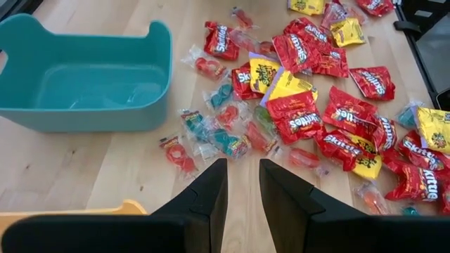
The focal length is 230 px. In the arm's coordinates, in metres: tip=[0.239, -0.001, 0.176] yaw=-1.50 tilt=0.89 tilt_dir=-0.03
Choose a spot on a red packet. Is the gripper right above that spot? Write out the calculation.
Red packet: pixel (221, 48)
Where the gripper would land: (217, 224)
Gap right in the picture: about -0.001 m
Gap up in the picture: about 0.282 m
Picture right, in the arm's axes = (cos(yaw), sin(yaw)) = (cos(-1.50), sin(-1.50)) = (0.071, -0.997)
Picture up, in the arm's axes = (-sin(yaw), cos(yaw)) = (0.997, 0.071)
Move = gap right * picture right + gap up * picture up = -0.001 * (0.071, -0.997) + 0.282 * (0.997, 0.071) = (0.281, 0.021) m
New position = tip + move = (0.239, -0.001) + (0.281, 0.021) = (0.520, 0.020) m
Length of the move = sqrt(0.281^2 + 0.021^2) = 0.282 m
Lined up (within 0.02 m)? 0.282 >= 0.02, so no
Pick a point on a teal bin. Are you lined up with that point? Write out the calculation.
Teal bin: pixel (85, 83)
Where the gripper would land: (217, 224)
Gap right in the picture: about -0.201 m
Gap up in the picture: about 0.190 m
Picture right, in the arm's axes = (cos(yaw), sin(yaw)) = (cos(-1.50), sin(-1.50)) = (0.071, -0.997)
Picture up, in the arm's axes = (-sin(yaw), cos(yaw)) = (0.997, 0.071)
Move = gap right * picture right + gap up * picture up = -0.201 * (0.071, -0.997) + 0.190 * (0.997, 0.071) = (0.175, 0.214) m
New position = tip + move = (0.239, -0.001) + (0.175, 0.214) = (0.414, 0.213) m
Length of the move = sqrt(0.175^2 + 0.214^2) = 0.276 m
Lined up (within 0.02 m)? 0.276 >= 0.02, so no
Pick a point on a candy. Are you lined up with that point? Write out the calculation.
Candy: pixel (375, 84)
Where the gripper would land: (217, 224)
Gap right in the picture: about 0.267 m
Gap up in the picture: about 0.225 m
Picture right, in the arm's axes = (cos(yaw), sin(yaw)) = (cos(-1.50), sin(-1.50)) = (0.071, -0.997)
Picture up, in the arm's axes = (-sin(yaw), cos(yaw)) = (0.997, 0.071)
Move = gap right * picture right + gap up * picture up = 0.267 * (0.071, -0.997) + 0.225 * (0.997, 0.071) = (0.243, -0.250) m
New position = tip + move = (0.239, -0.001) + (0.243, -0.250) = (0.482, -0.251) m
Length of the move = sqrt(0.243^2 + (-0.250)^2) = 0.349 m
Lined up (within 0.02 m)? 0.349 >= 0.02, so no
